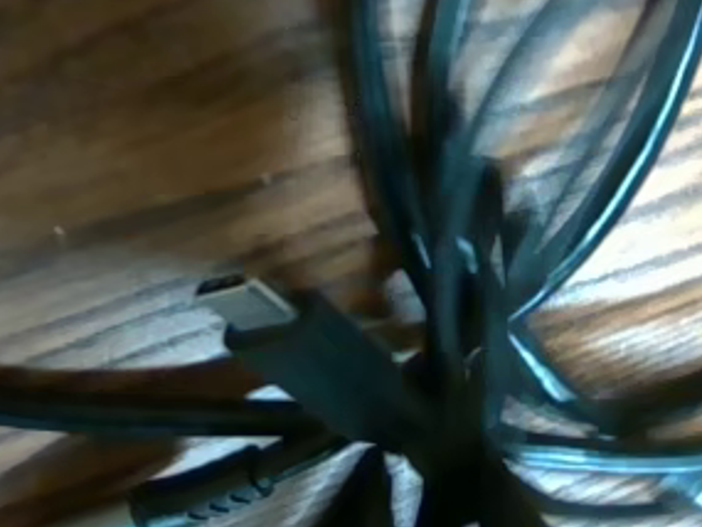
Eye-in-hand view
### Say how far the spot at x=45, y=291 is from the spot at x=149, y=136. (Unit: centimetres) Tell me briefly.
Roughly 2.4 centimeters.

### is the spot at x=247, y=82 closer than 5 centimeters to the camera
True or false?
false

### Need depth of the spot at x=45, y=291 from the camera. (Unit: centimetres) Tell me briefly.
The camera is 10.0 centimeters from the spot at x=45, y=291.

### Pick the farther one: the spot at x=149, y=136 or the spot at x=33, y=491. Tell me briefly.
The spot at x=33, y=491 is deeper.

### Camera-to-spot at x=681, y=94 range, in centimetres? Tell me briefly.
9.9 centimeters from the camera.

